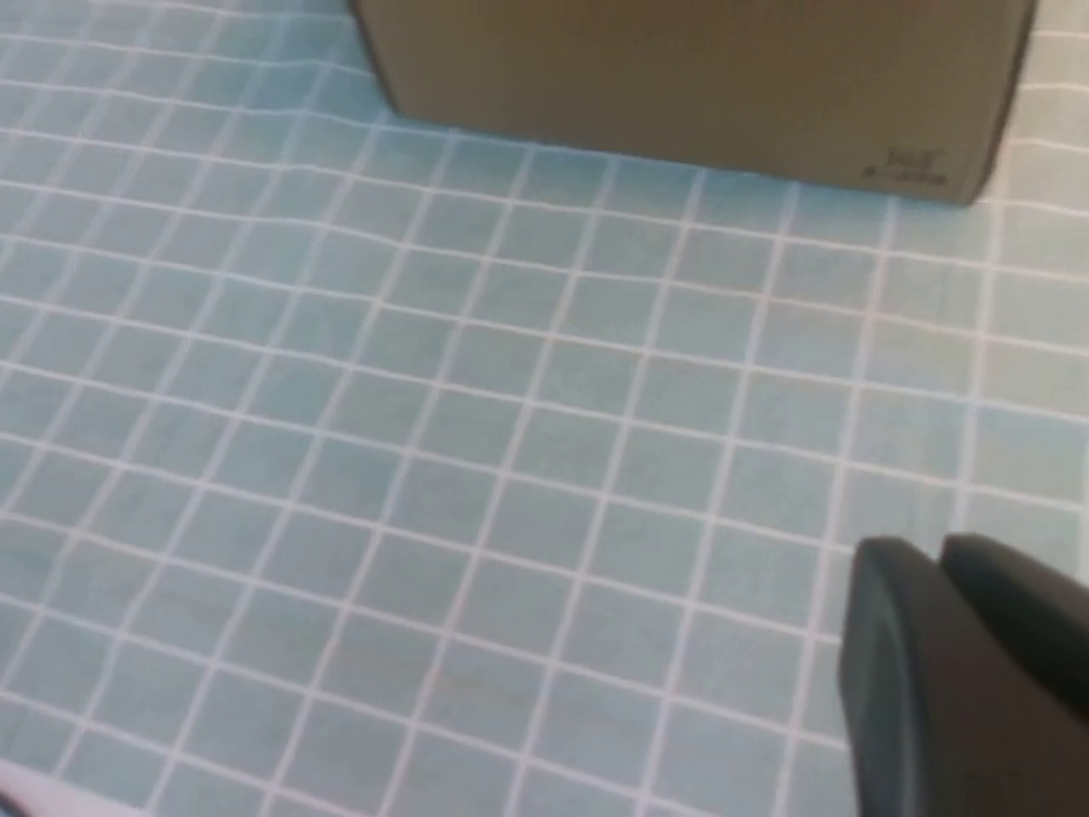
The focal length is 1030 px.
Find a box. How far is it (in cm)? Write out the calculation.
Position in the image: (681, 70)
Edge pixels: (390, 102), (1011, 102)
Span in pixels = 1011 - 390 = 621 px
True span ≈ 32.3 cm
Distance = focal length · true span / span in pixels = 1030 · 32.3 / 621 = 53.6 cm
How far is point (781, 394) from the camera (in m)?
0.47
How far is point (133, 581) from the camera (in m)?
0.48
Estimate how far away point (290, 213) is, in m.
0.58
